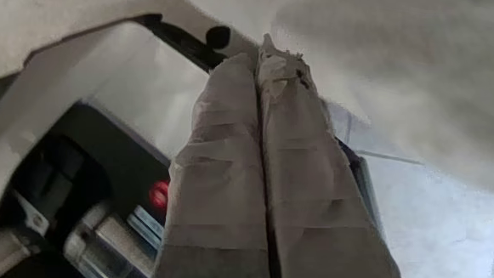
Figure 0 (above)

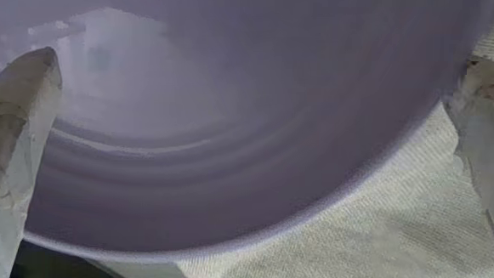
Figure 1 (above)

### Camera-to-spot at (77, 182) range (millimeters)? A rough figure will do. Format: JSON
{"result_mm": 167}

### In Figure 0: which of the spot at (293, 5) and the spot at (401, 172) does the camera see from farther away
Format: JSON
{"result": "spot at (401, 172)"}

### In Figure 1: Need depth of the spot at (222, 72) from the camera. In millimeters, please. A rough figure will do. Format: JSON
{"result_mm": 162}

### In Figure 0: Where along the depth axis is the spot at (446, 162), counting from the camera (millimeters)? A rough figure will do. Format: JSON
{"result_mm": 200}

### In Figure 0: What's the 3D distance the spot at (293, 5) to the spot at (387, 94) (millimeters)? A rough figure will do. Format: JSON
{"result_mm": 47}

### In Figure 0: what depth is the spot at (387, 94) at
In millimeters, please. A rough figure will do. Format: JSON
{"result_mm": 200}

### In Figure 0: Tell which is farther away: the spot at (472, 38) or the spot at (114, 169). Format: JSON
{"result": "spot at (114, 169)"}

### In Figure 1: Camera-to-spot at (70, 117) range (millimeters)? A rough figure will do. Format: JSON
{"result_mm": 172}

